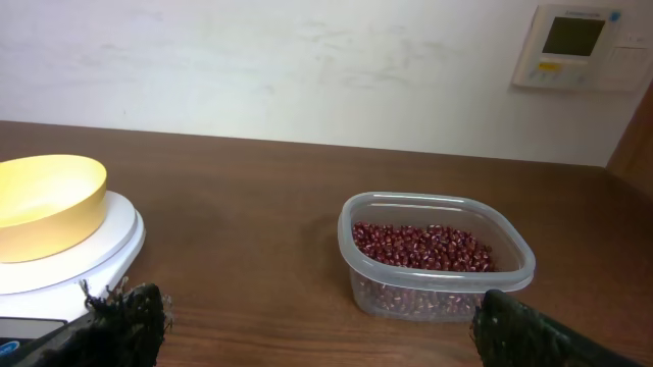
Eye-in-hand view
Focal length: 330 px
forward gap from fingertips along the gripper's pointing direction to the pale yellow bowl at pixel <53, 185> ... 22.8 cm
the pale yellow bowl left/right of gripper ... left
measured fingertip distance to the scale at pixel <42, 295> ... 28.5 cm
